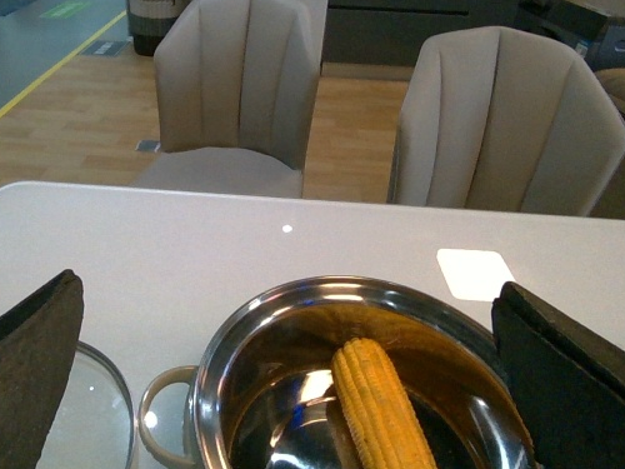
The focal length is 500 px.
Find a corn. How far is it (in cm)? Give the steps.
Pixel: (386, 433)
Endpoints: (349, 427), (409, 404)
Apparent span = sqrt((409 - 349)^2 + (427 - 404)^2) = 64 px
Physical span ≈ 5.0 cm
Depth = focal length * physical span / apparent span = 500 * 5.0 / 64 = 39.1 cm
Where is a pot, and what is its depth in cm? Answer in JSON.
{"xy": [264, 418], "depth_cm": 40.5}
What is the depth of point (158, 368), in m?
0.510
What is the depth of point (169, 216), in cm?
74.8
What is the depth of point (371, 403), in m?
0.378
